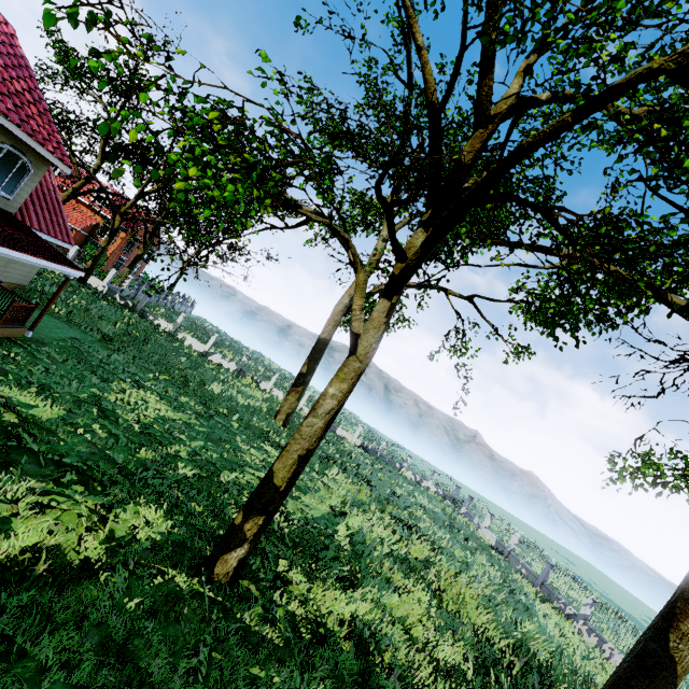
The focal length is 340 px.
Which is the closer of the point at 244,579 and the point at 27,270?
the point at 244,579

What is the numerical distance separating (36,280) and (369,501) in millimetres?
23012

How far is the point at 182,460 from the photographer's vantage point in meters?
11.6

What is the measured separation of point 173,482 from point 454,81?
13.3 meters

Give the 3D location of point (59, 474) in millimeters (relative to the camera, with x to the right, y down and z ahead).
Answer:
(-6109, 2783, 7391)

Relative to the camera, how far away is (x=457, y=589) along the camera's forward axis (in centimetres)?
1391

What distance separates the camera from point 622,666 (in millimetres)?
7145

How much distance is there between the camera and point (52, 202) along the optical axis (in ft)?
56.4

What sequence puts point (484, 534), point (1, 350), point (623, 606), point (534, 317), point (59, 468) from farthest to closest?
1. point (623, 606)
2. point (484, 534)
3. point (534, 317)
4. point (1, 350)
5. point (59, 468)

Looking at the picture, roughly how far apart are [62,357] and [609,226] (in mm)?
18122

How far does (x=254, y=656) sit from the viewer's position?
248 inches

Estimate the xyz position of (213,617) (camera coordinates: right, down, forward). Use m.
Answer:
(-2.49, 5.19, 6.55)

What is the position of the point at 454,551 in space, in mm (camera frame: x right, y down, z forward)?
(6526, 12257, 20375)

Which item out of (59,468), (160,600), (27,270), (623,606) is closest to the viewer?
(160,600)

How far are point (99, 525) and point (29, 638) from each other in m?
2.50

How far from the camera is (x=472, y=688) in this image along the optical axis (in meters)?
9.02

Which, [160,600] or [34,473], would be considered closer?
[160,600]

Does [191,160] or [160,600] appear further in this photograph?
[160,600]

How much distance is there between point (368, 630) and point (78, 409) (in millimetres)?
10451

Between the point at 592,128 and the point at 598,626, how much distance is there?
1199 inches

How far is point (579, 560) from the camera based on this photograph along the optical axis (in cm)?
7125

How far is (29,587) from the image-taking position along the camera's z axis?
203 inches

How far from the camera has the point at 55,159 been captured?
1283cm
